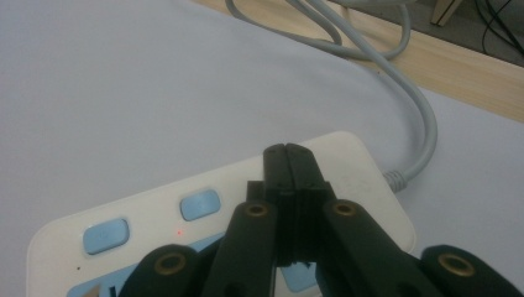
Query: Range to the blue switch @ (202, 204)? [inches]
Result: 5.0 in
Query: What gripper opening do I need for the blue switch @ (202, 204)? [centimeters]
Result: 1.1 cm
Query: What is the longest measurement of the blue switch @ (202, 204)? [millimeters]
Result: 19 mm
